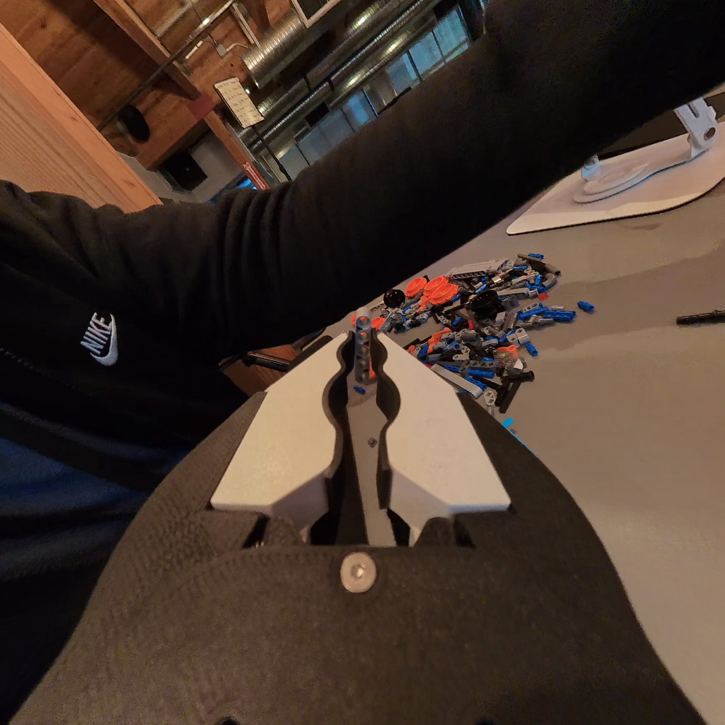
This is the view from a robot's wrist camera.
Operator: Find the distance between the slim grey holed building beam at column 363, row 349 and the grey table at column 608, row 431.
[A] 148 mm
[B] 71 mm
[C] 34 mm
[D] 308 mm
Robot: A
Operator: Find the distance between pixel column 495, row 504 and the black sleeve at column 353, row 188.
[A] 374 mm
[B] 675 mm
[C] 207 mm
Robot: C
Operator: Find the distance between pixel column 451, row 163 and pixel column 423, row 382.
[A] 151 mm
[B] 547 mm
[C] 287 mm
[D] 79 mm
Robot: A
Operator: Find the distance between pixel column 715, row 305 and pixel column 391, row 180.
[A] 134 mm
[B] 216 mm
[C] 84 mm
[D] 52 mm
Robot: B
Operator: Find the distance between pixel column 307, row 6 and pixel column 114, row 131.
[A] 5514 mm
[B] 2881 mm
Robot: B
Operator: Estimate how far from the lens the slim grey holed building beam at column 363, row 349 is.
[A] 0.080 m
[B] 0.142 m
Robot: B
